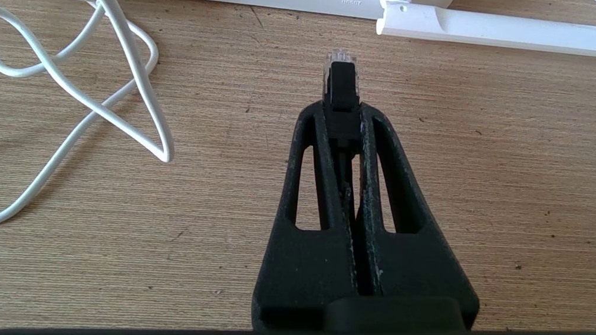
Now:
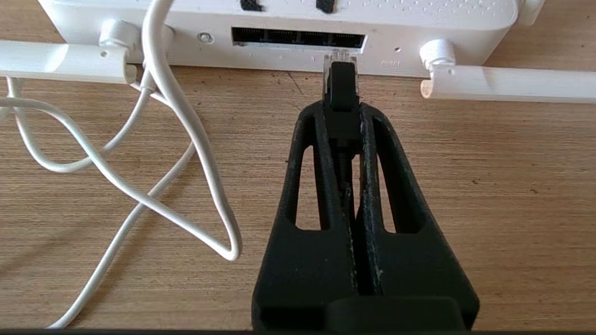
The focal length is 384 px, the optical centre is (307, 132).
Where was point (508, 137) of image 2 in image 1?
[461, 81]
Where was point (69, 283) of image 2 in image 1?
[18, 180]
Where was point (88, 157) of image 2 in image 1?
[41, 63]
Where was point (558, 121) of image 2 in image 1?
[513, 71]
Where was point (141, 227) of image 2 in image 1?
[91, 137]
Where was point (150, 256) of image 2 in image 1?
[98, 162]
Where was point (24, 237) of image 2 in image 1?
out of view
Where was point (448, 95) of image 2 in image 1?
[400, 32]
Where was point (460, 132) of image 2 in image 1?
[414, 74]
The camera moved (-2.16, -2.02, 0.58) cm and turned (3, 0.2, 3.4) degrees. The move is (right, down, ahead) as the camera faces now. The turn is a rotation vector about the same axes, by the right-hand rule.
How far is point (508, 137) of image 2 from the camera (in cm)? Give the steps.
Same point in image 1: (461, 81)
Lens distortion: small
Corrected for the turn = (461, 81) rotated by (-3, -0.2, -3.4) degrees = (456, 92)
Disparity in x = 456 − 508 = -52 px
Pixels from centre = 456 − 307 = 149 px
Depth = (focal length × move right − pixels from centre × move ahead) ÷ disparity = (384 × (-2.16) − 149 × 0.58) ÷ (-52) = (-829.44 − 86.42) ÷ (-52) = -915.86 ÷ (-52) = 17.6 cm
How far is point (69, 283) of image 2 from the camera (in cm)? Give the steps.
Same point in image 1: (18, 180)
Lens distortion: small
Corrected for the turn = (18, 180) rotated by (-3, -0.2, -3.4) degrees = (17, 218)
Disparity in y = 218 − 283 = -65 px
Pixels from centre = 218 − 132 = 86 px
Depth = (focal length × move down − pixels from centre × move ahead) ÷ disparity = (384 × (-2.02) − 86 × 0.58) ÷ (-65) = (-775.68 − 49.88) ÷ (-65) = -825.56 ÷ (-65) = 12.7 cm
